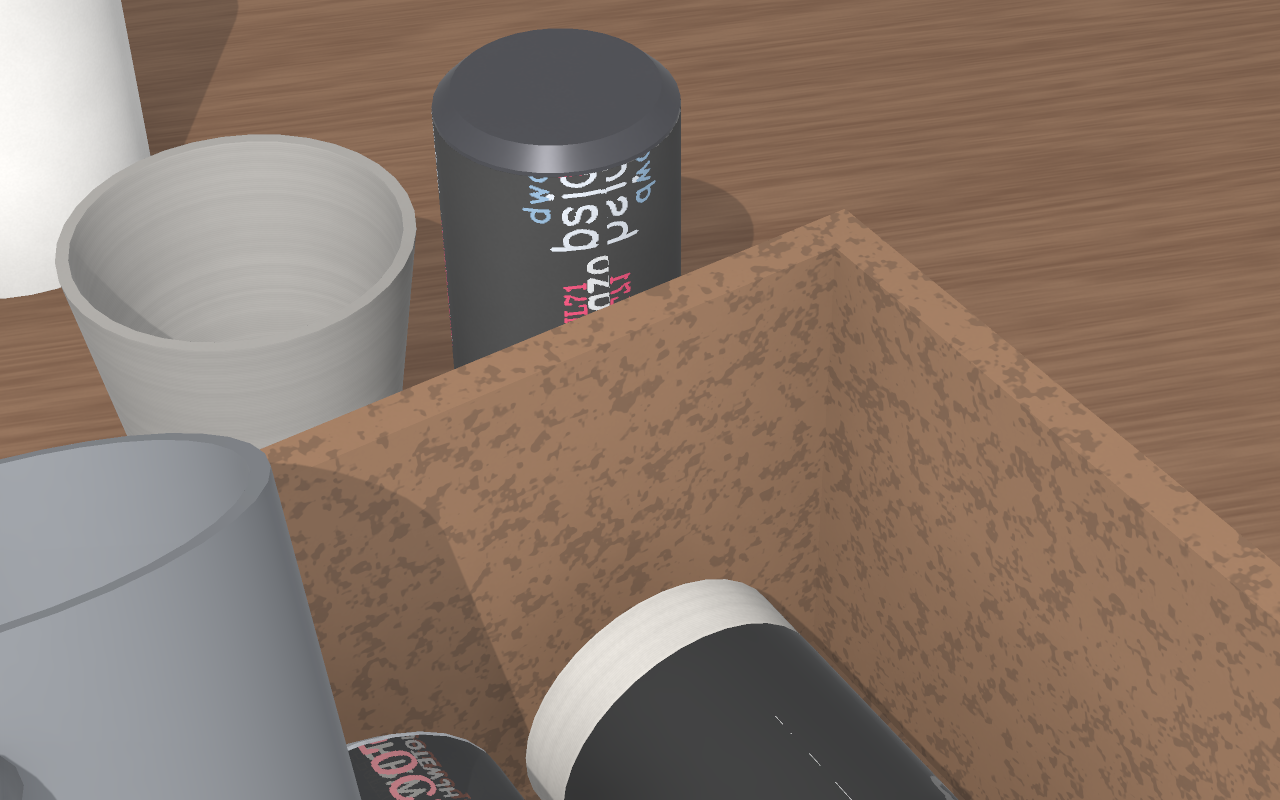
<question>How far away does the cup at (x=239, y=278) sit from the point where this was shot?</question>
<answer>56.6 cm.</answer>
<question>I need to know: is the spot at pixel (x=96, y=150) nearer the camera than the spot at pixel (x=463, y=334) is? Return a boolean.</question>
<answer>false</answer>
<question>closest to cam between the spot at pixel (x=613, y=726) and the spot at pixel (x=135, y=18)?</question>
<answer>The spot at pixel (x=613, y=726) is closer to the camera.</answer>
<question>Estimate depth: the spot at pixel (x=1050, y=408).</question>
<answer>It's 41.4 cm away.</answer>
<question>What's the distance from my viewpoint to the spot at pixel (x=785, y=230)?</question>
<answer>Roughly 65.6 cm from the viewpoint.</answer>
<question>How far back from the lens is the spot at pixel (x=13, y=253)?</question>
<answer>Roughly 62.7 cm from the viewpoint.</answer>
